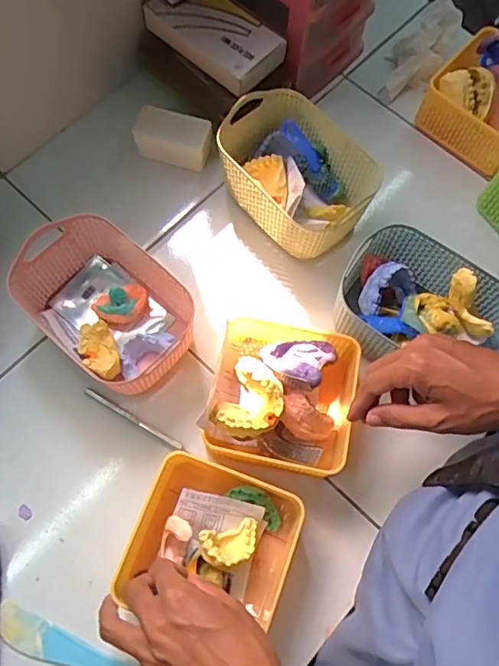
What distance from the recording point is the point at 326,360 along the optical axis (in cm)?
50.3

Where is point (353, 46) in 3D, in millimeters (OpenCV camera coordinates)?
(130, -358, 665)

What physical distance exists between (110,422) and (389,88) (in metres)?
0.53

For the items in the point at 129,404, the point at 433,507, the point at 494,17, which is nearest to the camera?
the point at 433,507

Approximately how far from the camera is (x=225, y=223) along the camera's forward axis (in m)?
0.62

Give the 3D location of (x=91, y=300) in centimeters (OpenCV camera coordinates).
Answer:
(-16.8, -3.5, 56.5)

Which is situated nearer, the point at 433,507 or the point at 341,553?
the point at 433,507

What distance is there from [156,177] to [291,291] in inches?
8.80

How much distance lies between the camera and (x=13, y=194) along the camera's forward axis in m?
0.62

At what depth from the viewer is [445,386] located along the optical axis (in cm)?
38.8

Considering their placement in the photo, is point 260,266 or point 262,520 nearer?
point 262,520

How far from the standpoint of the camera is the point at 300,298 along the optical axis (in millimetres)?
589

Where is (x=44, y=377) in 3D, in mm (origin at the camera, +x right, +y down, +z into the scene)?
(-210, 45, 542)

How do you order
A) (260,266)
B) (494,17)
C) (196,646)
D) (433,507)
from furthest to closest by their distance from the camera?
1. (494,17)
2. (260,266)
3. (433,507)
4. (196,646)

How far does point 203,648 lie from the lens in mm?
356

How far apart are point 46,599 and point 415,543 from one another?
1.082 feet

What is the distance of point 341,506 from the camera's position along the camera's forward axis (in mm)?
516

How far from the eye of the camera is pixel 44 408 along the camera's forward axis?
53.5 centimetres

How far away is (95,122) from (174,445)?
0.41 meters

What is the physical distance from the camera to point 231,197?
0.61m

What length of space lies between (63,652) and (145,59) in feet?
2.10

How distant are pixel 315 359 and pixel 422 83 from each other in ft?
1.38

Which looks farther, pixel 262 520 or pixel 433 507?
pixel 262 520
